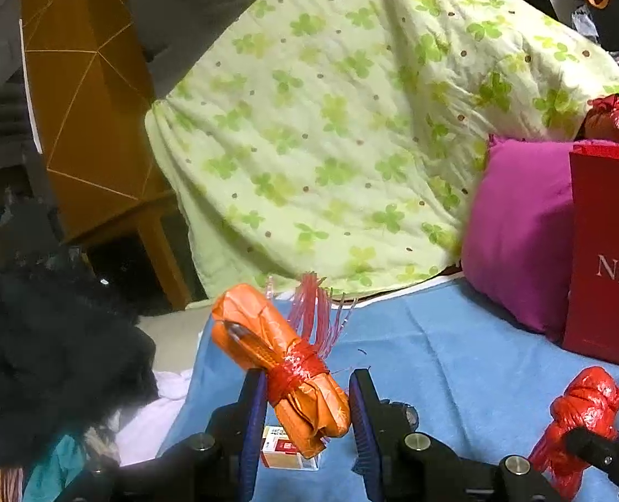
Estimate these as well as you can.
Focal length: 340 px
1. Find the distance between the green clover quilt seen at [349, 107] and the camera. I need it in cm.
Roughly 102.2 centimetres from the viewpoint.
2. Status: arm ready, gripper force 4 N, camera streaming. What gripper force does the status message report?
The reported gripper force is 4 N.
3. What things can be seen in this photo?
There is a tied orange bundle, a shiny red bundle, a small box, a pillow, a bag, some dark fabric, a patterned cloth and black gripper fingers.
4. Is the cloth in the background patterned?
Yes, it is patterned.
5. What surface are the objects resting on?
A blue cloth.
